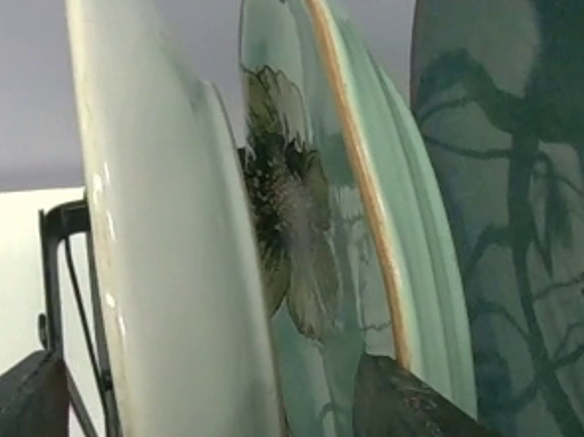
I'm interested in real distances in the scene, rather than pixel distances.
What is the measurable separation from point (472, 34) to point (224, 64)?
1.157ft

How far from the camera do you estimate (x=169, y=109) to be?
0.17 meters

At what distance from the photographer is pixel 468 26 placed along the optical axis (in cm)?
27.0

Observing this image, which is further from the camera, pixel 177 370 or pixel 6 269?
pixel 6 269

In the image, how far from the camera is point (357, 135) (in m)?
0.16

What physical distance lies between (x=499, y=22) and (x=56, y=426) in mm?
173

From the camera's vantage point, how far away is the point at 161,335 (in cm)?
13.6

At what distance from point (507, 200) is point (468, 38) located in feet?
0.17

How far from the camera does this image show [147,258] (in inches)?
5.41

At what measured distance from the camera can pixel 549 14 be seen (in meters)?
0.22

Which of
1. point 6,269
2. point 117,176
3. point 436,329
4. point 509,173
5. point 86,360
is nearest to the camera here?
point 117,176

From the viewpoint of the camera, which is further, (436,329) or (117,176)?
(436,329)

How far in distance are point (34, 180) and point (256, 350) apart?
0.54 meters

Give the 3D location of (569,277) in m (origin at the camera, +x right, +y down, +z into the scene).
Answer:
(0.076, 0.017, 0.242)

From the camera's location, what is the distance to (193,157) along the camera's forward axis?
16.9 centimetres

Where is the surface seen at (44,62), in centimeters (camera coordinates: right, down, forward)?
(-17.2, -10.8, 58.9)

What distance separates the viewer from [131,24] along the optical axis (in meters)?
0.16

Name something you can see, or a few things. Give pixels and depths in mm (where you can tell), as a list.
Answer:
- flowered teal plate (309, 186)
- pale plate (177, 287): 145 mm
- dish rack (48, 287)
